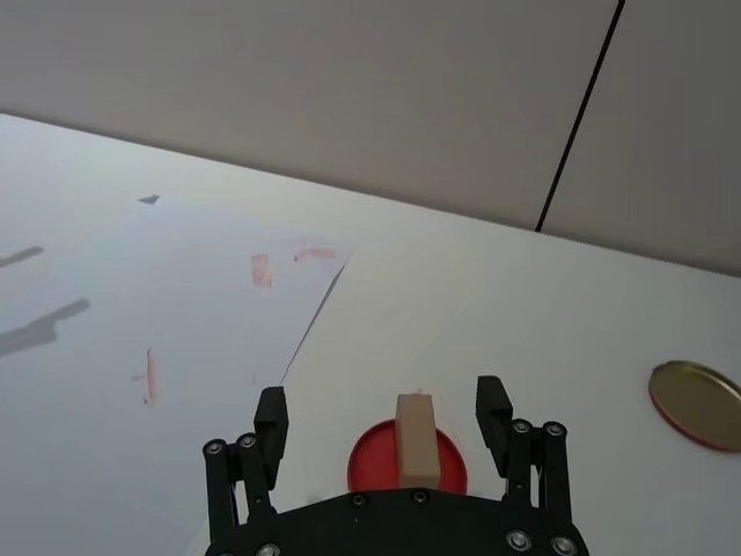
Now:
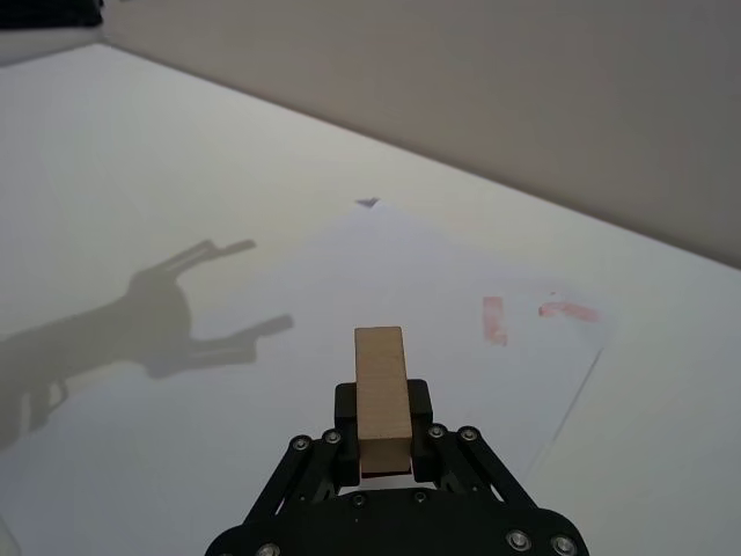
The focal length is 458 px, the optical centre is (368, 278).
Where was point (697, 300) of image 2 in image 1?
[403, 232]
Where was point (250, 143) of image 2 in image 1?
[22, 161]
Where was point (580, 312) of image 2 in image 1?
[324, 253]
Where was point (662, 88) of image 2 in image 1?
[350, 87]
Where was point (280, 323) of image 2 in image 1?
[77, 307]
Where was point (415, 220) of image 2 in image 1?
[192, 208]
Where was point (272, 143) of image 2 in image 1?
[47, 159]
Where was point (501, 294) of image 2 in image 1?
[265, 252]
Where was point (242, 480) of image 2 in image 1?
[56, 423]
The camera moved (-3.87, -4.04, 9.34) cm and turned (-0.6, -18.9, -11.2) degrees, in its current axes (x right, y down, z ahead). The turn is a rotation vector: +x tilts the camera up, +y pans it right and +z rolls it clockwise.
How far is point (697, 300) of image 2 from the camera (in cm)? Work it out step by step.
Same point in image 1: (403, 232)
Lens distortion: small
With the camera's turn undone = (403, 232) rotated by (0.6, 18.9, 11.2) degrees = (574, 247)
Disparity in x = 574 − 697 = -123 px
Pixels from centre = 574 − 368 = 206 px
Depth = (focal length × move right − pixels from centre × move ahead) / disparity = (458 × (-3.87) − 206 × 9.34) / (-123) = (-1772.46 − 1924.04) / (-123) = -3696.5 / (-123) = 30.1 cm
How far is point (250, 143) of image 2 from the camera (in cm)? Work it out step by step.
Same point in image 1: (22, 161)
Lens distortion: small
With the camera's turn undone = (22, 161) rotated by (0.6, 18.9, 11.2) degrees = (240, 132)
Disparity in y = 132 − 143 = -11 px
Pixels from centre = 132 − 278 = -146 px
Depth = (focal length × move down − pixels from centre × move ahead) / disparity = (458 × (-4.04) − (-146) × 9.34) / (-11) = (-1850.32 − (-1363.64)) / (-11) = -486.68 / (-11) = 44.2 cm
